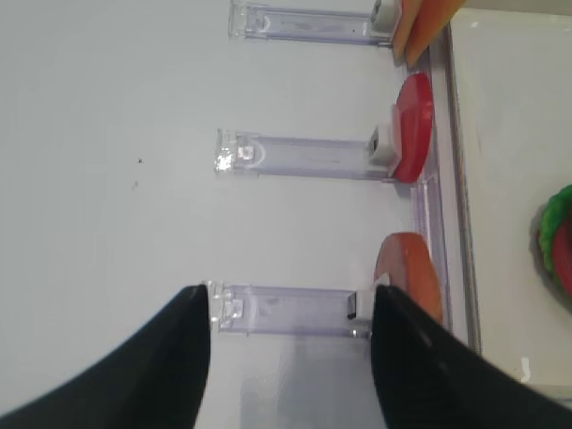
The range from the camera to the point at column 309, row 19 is 43.1 centimeters.
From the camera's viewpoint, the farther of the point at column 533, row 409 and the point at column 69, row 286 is the point at column 69, row 286.
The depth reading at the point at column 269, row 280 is 35.0 centimeters.
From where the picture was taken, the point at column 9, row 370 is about 32.3 centimeters away.
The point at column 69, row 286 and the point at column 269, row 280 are 14.6 centimeters apart.
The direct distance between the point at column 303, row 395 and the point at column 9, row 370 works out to 20.3 centimeters.
